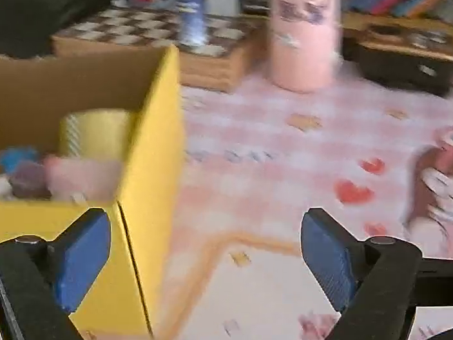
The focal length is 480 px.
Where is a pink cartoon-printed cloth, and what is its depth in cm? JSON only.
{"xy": [272, 164], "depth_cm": 44.8}
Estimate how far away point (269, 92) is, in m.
0.574
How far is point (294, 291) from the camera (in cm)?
31.1
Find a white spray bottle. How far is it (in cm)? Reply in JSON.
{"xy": [189, 6], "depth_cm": 57.1}
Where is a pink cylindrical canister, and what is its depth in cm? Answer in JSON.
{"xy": [303, 19], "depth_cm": 52.6}
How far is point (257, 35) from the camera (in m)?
0.634
